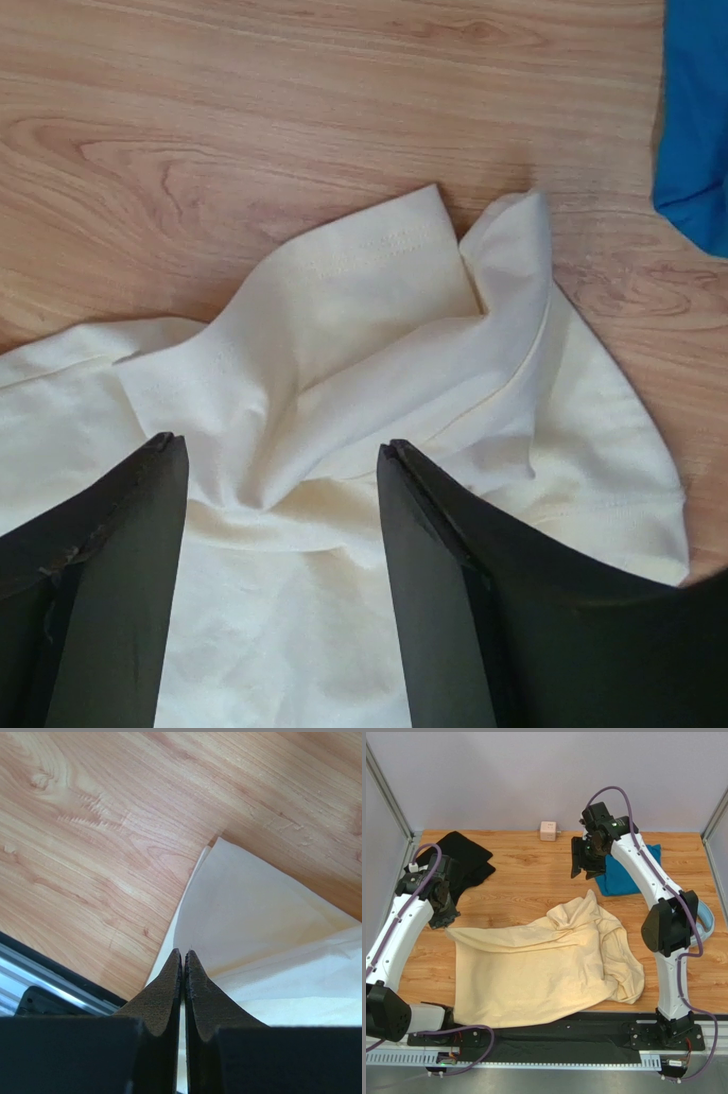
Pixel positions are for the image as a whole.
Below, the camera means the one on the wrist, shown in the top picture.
Compute the depth of the point at [566, 584] in camera coordinates.
[a] 27.0 cm [b] 52.2 cm [c] 14.0 cm [d] 7.2 cm
=> [d]
Compute the depth of the point at [267, 597] in camera coordinates.
[a] 56.2 cm [b] 25.9 cm [c] 17.6 cm [d] 38.1 cm
=> [d]
Compute the depth of the point at [372, 688] in camera coordinates.
[a] 27.6 cm [b] 39.6 cm [c] 13.4 cm [d] 19.3 cm
=> [b]
Compute the depth of the point at [59, 569] in camera coordinates.
[a] 2.6 cm [b] 1.6 cm [c] 7.4 cm [d] 4.4 cm
=> [c]
Compute the depth of the point at [342, 178] in camera coordinates.
[a] 49.5 cm [b] 14.9 cm [c] 8.2 cm [d] 27.2 cm
=> [d]
Compute the depth of the point at [345, 219] in camera coordinates.
[a] 127.6 cm [b] 27.8 cm [c] 273.1 cm [d] 59.6 cm
=> [b]
What's the depth to the point at [628, 315]?
[a] 45.6 cm [b] 27.9 cm [c] 17.1 cm
=> [b]
